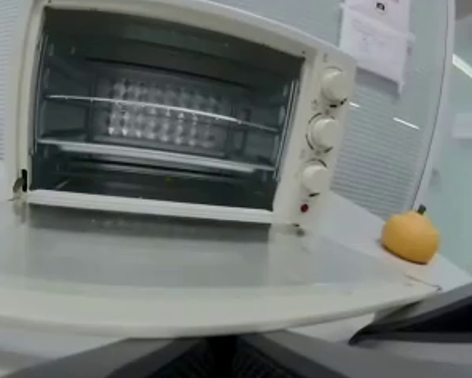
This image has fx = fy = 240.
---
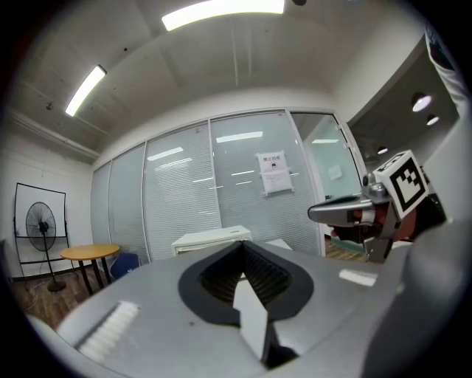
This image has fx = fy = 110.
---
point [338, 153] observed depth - 56 in.
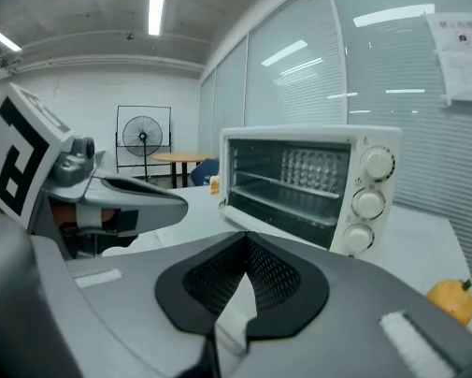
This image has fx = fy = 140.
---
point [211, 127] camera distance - 93 in.
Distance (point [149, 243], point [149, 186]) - 10 in.
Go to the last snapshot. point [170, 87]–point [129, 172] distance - 87 in.
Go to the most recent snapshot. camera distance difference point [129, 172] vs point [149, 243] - 97 in.
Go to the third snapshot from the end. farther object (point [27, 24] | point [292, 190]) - Point [292, 190].
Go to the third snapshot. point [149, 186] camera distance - 6 in.
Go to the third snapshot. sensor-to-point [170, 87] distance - 107 in.
